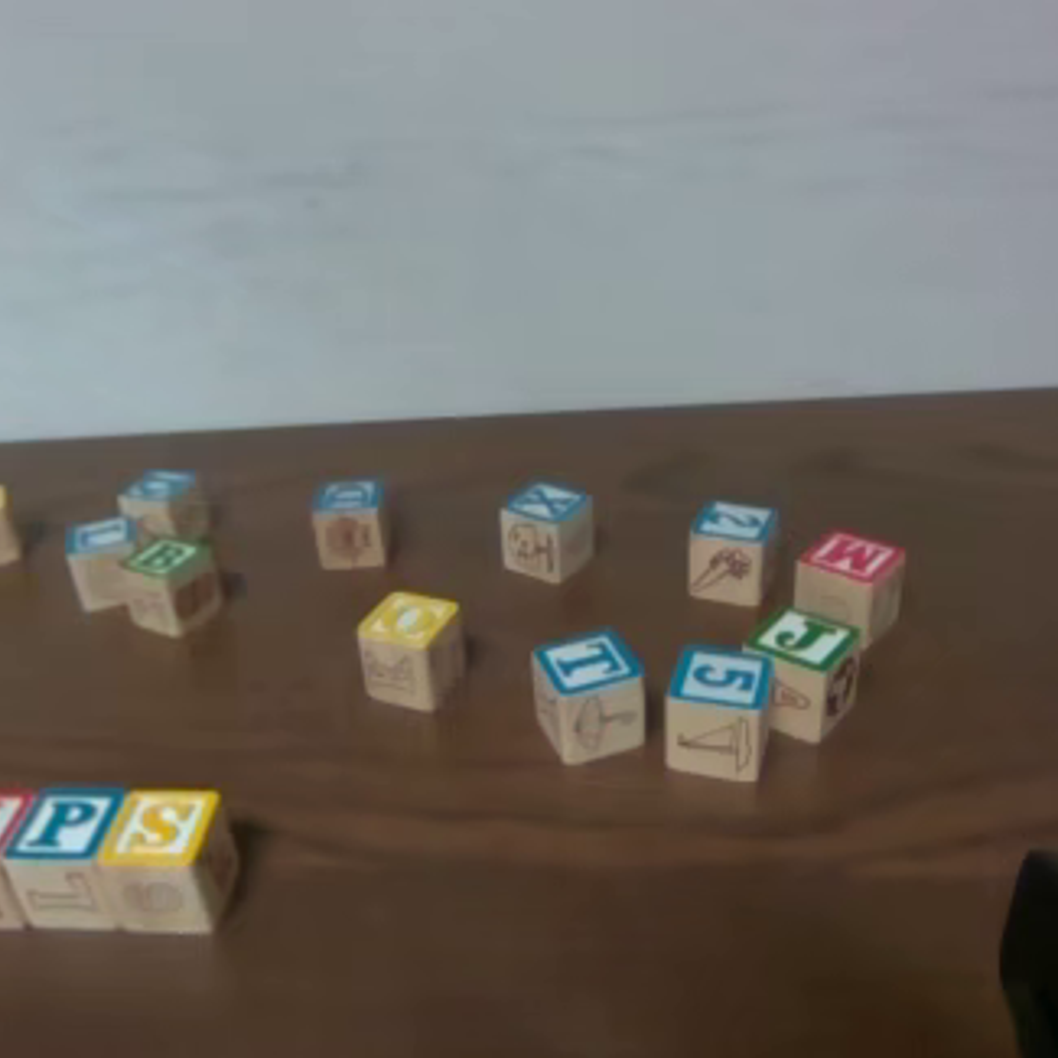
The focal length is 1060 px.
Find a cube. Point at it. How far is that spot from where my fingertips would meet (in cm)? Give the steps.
Where the fingertips would meet: pixel (442, 968), depth ≈ 9.5 cm
Cube: pixel (721, 688), depth ≈ 33.8 cm
Forward = object depth − fingertip depth = 33.8 − 9.5 = 24.3 cm
Right of the fingertips ≈ 8.9 cm
Down from the fingertips ≈ 0.0 cm
Total distance = √(forward² + right² + down²) = √(24.3² + 8.9² + 0.0²) = 25.9 cm
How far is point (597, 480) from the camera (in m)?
0.54
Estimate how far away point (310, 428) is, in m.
0.64
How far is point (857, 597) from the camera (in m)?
0.39
